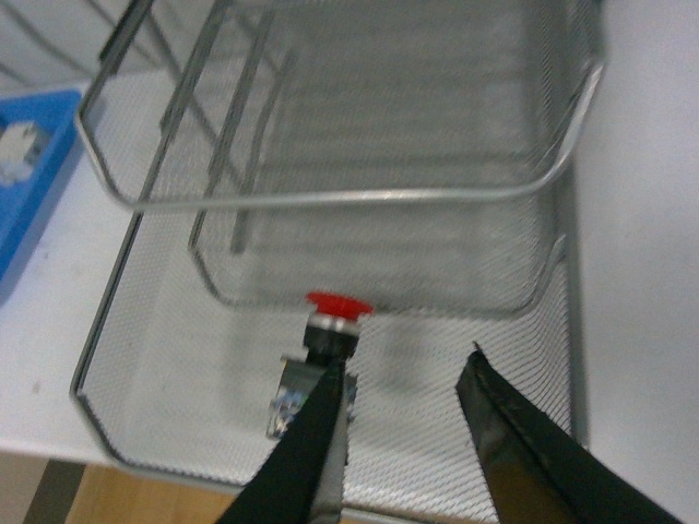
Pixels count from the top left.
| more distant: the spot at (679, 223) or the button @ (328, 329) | The spot at (679, 223). |
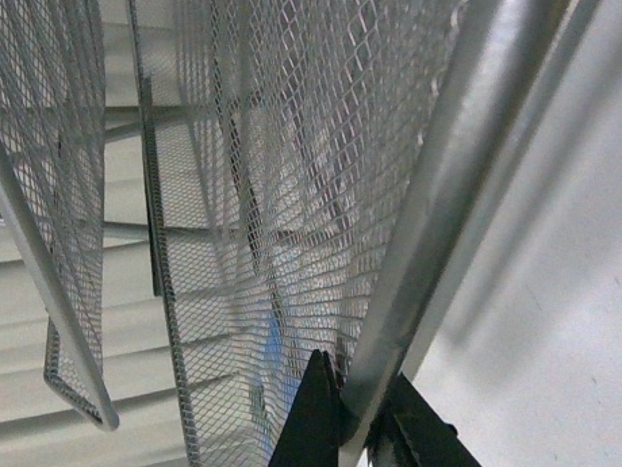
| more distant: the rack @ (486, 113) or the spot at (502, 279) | The spot at (502, 279). |
